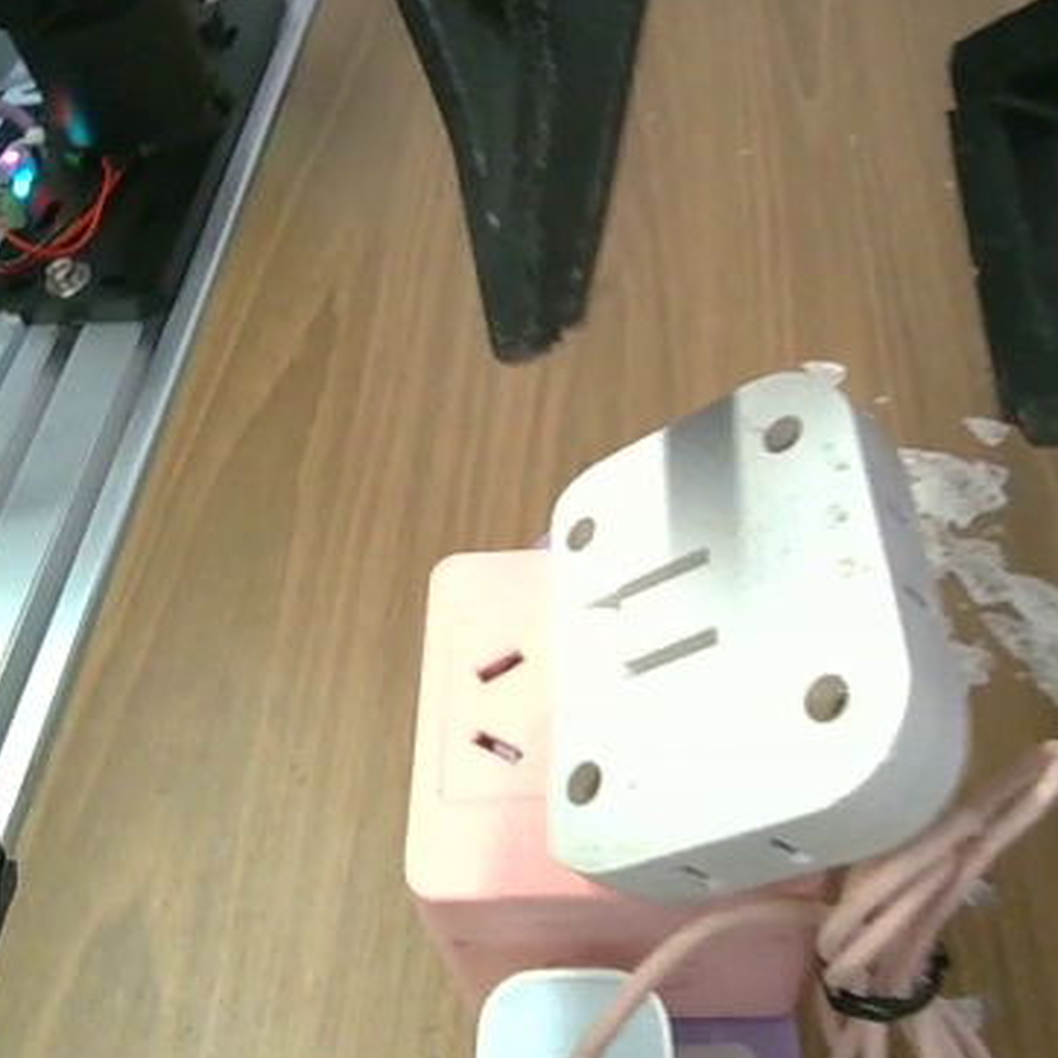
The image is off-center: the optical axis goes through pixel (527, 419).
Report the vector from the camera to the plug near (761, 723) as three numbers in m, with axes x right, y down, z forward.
(0.027, 0.036, 0.134)

